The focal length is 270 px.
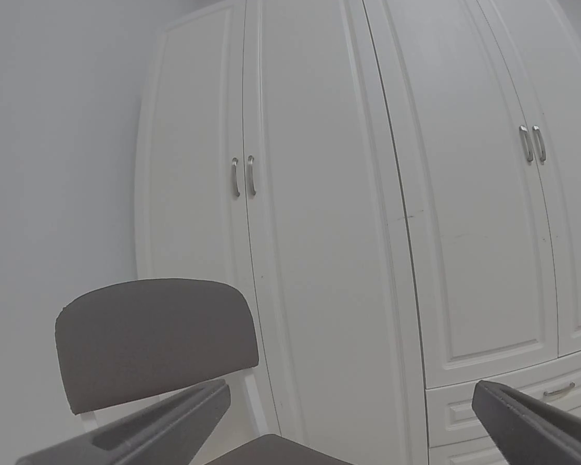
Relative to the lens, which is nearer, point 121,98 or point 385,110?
point 385,110

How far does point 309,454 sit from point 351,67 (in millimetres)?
945

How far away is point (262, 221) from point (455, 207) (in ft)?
1.605

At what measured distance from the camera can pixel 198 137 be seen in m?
0.794

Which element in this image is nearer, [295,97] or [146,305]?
[146,305]

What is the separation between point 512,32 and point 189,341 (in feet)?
4.070

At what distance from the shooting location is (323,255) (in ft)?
2.152

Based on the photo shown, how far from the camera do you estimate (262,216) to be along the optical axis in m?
0.709

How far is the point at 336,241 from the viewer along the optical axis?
651mm

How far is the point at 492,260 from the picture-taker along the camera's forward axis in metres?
0.541

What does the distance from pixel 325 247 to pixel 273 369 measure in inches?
13.77

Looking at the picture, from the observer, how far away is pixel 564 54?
50.7 centimetres

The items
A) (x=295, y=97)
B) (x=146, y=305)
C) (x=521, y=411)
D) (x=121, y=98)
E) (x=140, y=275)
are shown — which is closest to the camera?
(x=521, y=411)

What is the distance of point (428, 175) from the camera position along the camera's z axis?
0.606 m

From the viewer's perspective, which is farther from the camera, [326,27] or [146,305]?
[326,27]

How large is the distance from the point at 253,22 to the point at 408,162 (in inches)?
28.12

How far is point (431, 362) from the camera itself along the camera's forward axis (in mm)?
554

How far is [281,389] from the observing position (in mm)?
651

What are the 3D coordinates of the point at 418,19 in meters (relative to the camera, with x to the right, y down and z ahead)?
(0.360, -0.680, 0.655)

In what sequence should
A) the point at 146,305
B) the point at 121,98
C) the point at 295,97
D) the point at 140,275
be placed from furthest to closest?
the point at 121,98 → the point at 140,275 → the point at 295,97 → the point at 146,305

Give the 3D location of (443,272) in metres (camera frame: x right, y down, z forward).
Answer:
(0.365, 0.095, 0.573)

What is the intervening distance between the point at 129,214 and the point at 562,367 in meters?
1.505

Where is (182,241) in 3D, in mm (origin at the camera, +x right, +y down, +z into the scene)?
(-310, 23, 769)
